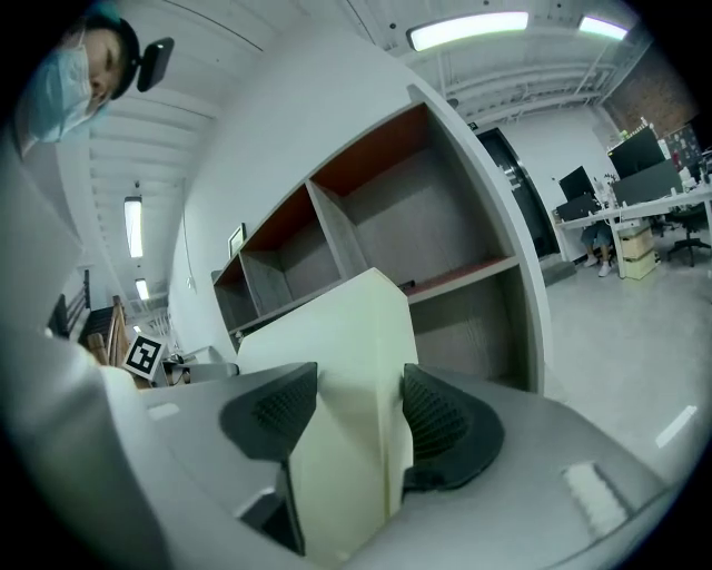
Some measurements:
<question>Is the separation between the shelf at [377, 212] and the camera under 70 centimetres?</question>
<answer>Yes.</answer>
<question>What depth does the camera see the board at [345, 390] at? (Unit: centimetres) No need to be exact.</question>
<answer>9</answer>
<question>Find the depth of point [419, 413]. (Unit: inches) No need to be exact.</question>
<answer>3</answer>
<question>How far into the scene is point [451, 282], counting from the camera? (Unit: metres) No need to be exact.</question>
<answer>0.21</answer>
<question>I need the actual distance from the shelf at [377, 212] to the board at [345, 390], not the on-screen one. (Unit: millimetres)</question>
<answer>365</answer>
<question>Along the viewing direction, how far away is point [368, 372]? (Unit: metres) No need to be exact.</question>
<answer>0.09</answer>
